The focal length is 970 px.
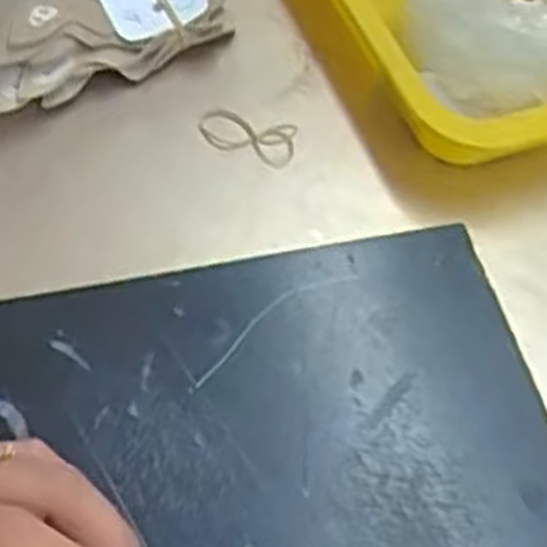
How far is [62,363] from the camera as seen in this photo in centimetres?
39.2

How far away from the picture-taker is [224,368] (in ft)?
1.30

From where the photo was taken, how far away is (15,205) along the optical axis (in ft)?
1.50

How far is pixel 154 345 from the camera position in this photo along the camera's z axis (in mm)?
399

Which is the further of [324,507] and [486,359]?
[486,359]

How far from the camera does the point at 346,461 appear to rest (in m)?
0.37

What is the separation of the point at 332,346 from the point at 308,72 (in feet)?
0.61

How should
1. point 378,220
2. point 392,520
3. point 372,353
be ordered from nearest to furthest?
point 392,520
point 372,353
point 378,220

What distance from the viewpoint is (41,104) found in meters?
0.49

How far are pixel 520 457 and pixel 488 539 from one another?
3.9 cm

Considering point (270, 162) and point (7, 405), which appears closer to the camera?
point (7, 405)

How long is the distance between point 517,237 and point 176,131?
0.583 ft

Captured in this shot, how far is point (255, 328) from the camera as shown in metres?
0.41

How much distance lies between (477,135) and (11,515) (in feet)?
0.87

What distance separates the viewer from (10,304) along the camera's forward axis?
0.41 meters

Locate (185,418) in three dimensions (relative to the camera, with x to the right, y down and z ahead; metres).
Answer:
(-0.034, 0.056, 0.380)

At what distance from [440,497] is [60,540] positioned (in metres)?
0.15

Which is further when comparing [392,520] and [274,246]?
[274,246]

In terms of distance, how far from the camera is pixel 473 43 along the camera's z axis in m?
0.48

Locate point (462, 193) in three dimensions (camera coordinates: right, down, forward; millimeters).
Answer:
(103, -43, 527)

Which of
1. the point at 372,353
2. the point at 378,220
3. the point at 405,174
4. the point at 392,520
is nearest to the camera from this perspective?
the point at 392,520

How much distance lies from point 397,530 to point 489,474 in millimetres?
44

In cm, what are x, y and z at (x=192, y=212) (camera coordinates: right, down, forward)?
(-3.8, -2.8, 45.7)
